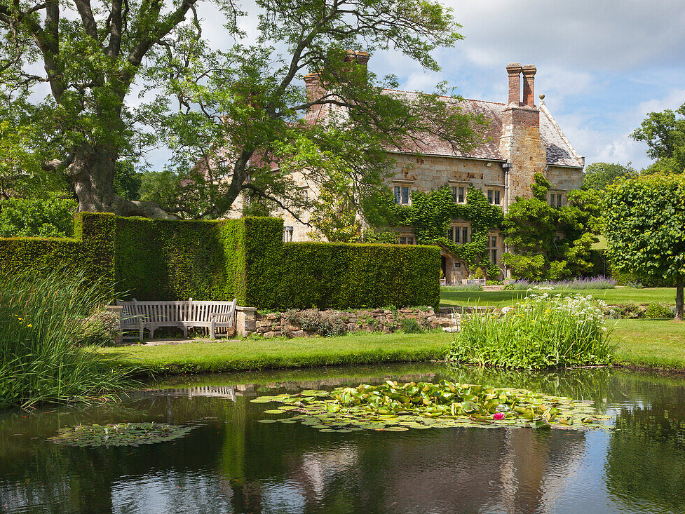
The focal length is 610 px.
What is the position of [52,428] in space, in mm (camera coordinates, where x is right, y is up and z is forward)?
(-3071, -1822, 6556)

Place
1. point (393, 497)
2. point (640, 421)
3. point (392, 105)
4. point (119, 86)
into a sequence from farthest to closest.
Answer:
point (392, 105)
point (119, 86)
point (640, 421)
point (393, 497)

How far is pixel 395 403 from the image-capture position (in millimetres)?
7160

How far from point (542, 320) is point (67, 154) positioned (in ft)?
44.2

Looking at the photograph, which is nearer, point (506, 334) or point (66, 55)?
point (506, 334)

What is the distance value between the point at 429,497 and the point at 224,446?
2.22 metres

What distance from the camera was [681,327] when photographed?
14294 millimetres

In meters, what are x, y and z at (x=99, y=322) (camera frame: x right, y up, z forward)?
(-4.22, -1.13, 10.75)

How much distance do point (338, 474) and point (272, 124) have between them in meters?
13.6

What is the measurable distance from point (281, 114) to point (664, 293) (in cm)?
1664

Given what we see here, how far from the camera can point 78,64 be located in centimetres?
1545

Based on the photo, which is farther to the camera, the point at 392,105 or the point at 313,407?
the point at 392,105

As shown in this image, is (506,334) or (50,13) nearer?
(506,334)

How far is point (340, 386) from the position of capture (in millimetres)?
8861

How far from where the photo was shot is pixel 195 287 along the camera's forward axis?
15.1 metres

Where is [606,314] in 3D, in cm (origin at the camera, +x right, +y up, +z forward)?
(774, -168, 1788)

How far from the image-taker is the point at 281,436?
19.9 ft

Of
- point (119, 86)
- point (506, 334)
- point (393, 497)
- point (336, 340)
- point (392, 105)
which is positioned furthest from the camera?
point (392, 105)

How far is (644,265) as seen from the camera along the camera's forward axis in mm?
16215

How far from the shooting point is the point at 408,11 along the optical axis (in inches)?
752

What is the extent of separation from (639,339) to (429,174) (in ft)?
63.3

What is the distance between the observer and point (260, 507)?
13.8ft

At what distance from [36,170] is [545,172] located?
2644 cm
